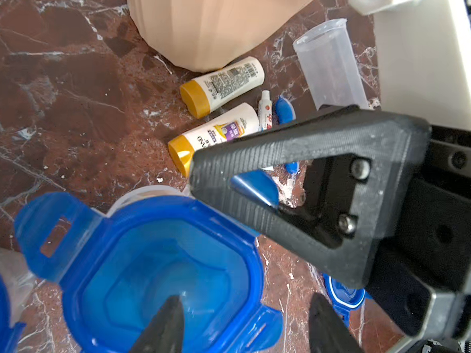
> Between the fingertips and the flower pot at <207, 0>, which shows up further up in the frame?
the flower pot at <207, 0>
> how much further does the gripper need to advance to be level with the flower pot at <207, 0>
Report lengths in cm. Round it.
18 centimeters
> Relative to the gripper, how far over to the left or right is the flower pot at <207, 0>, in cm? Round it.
3 centimeters left
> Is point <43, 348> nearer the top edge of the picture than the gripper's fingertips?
no
